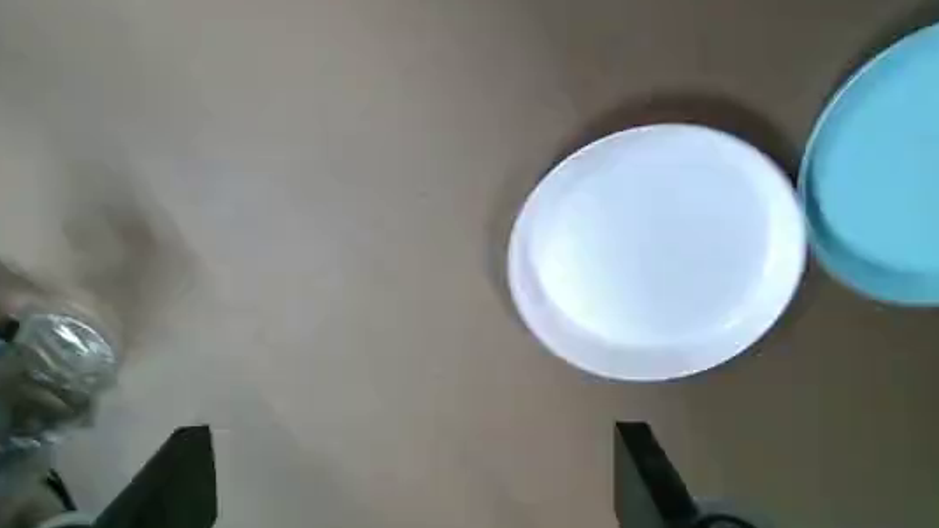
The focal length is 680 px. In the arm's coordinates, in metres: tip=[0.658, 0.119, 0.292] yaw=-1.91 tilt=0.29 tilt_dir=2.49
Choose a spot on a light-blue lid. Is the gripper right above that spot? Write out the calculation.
Light-blue lid: at (908, 165)
Going straight down, the gripper lands at: (487, 102)
Gap right in the picture ~ 0.256 m
Gap up in the picture ~ -0.034 m
Picture right, in the arm's axes = (cos(yaw), sin(yaw)) = (cos(-1.91), sin(-1.91)) = (-0.333, -0.943)
Picture up, in the arm's axes = (-sin(yaw), cos(yaw)) = (0.943, -0.333)
Move = gap right * picture right + gap up * picture up = 0.256 * (-0.333, -0.943) + (-0.034) * (0.943, -0.333) = (-0.117, -0.230) m
Target = tip + move = (0.658, 0.119) + (-0.117, -0.230) = (0.541, -0.111) m
Distance to move = sqrt((-0.117)**2 + (-0.230)**2) = 0.258 m
Lined up (within 0.02 m)? 0.258 >= 0.02, so no
